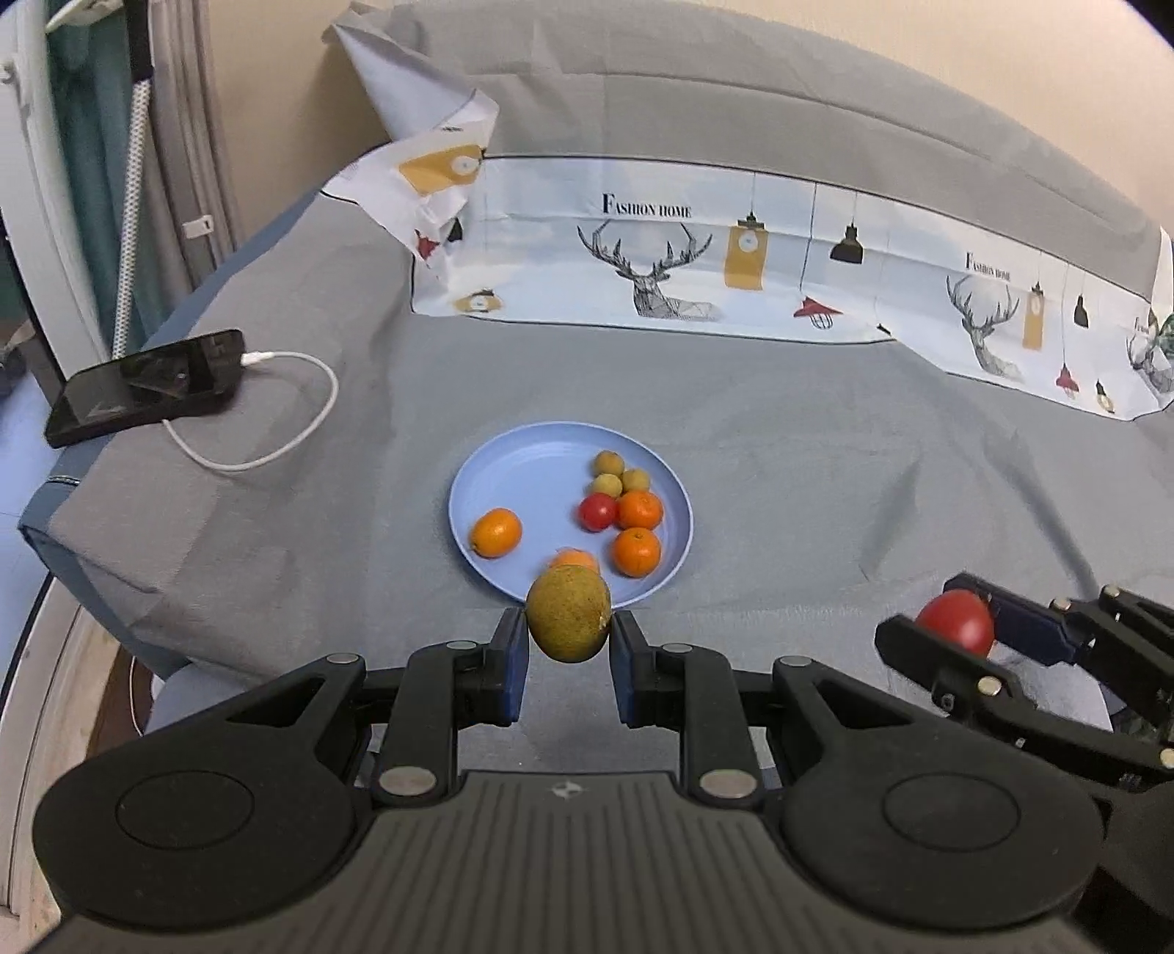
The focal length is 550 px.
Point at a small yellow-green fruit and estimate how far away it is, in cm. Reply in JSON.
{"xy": [569, 613], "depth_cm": 13.4}
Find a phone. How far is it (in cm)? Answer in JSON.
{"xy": [147, 386], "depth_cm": 27.3}
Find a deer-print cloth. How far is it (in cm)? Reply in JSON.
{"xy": [661, 265], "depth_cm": 72.9}
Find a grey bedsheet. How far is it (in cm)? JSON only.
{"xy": [808, 470], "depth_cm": 51.3}
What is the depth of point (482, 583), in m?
0.399
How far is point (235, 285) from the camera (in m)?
0.363
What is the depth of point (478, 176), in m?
0.638
